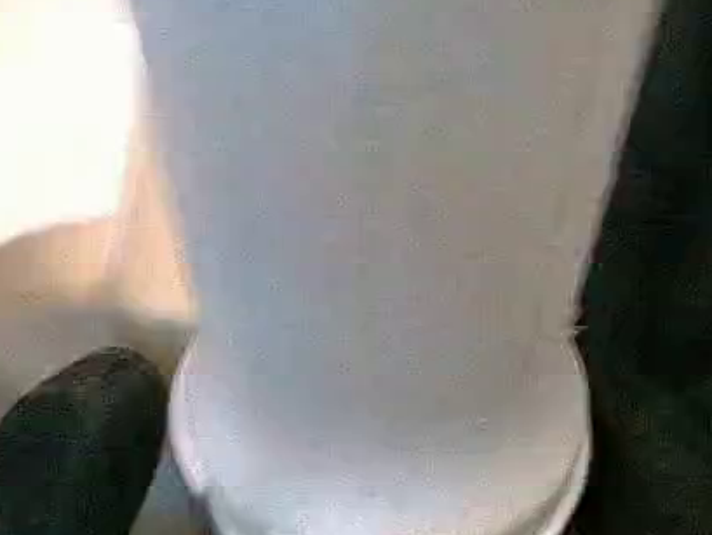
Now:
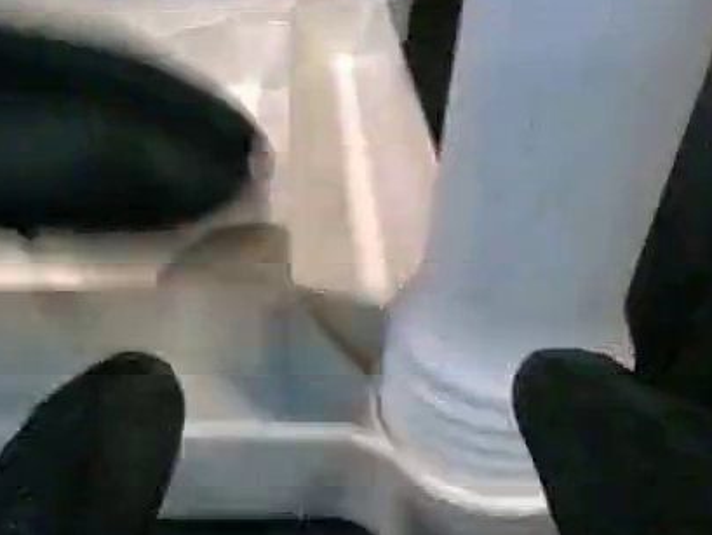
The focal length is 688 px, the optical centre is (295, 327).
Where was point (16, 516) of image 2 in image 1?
on the gripper
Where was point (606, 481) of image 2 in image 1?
on the gripper
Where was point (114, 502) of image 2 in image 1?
on the gripper
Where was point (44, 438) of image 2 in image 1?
on the gripper
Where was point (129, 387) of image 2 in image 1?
on the gripper
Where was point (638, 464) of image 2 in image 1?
on the gripper
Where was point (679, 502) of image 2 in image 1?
on the gripper
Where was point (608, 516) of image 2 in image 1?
on the gripper
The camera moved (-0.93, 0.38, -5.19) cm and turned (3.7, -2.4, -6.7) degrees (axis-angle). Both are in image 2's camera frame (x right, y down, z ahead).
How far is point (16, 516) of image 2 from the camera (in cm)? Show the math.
In image 1: it moves with the camera, so can't triangulate
Depth by eye ≈ 6.4 cm
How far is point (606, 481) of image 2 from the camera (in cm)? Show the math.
In image 1: it moves with the camera, so can't triangulate
Depth by eye ≈ 7.9 cm
